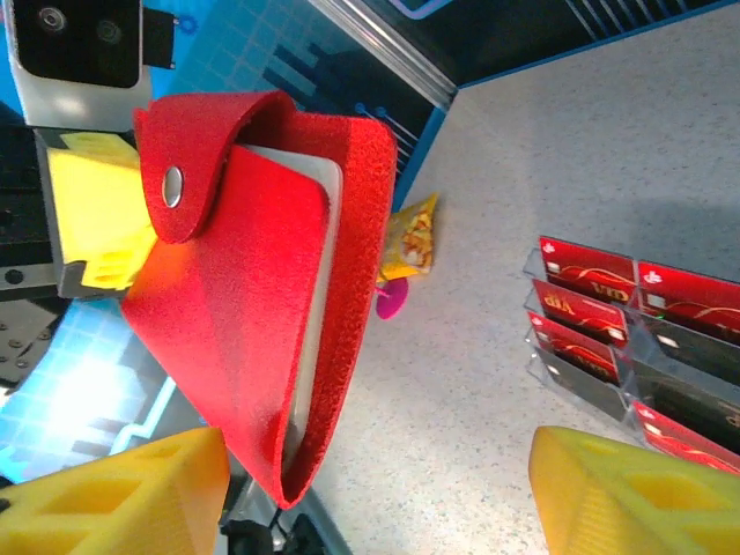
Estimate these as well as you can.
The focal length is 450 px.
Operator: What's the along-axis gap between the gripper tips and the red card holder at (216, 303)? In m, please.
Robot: approx. 0.025 m
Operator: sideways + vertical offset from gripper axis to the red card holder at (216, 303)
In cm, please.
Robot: 3.8 cm to the left; 2.1 cm up
